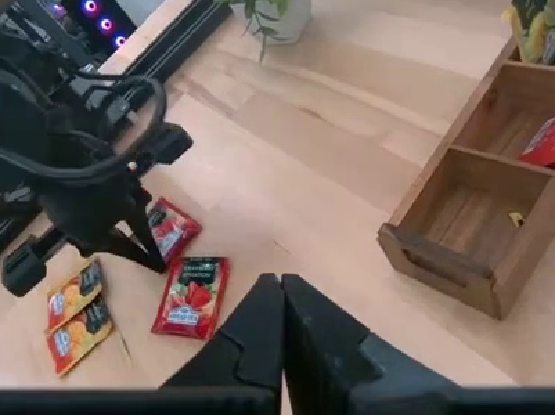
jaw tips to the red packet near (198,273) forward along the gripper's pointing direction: 28 cm
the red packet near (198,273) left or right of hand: Left
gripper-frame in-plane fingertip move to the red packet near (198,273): 5 cm left; 14 cm down
